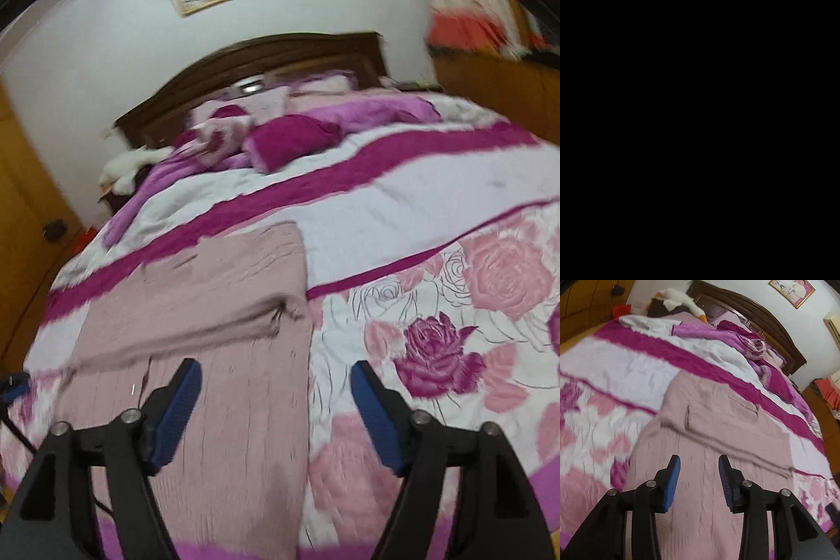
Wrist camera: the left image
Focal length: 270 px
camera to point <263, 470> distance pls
Depth: 18.5 centimetres.

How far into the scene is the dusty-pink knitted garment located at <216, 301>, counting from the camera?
It's roughly 35.6 centimetres from the lens.

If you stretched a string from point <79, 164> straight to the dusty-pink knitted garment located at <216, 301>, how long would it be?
Around 240.3 centimetres, point to point.

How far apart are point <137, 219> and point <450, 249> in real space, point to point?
Estimated: 77.8 centimetres.

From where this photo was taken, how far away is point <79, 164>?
Estimated at 168.1 centimetres.

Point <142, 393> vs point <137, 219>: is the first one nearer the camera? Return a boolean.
True

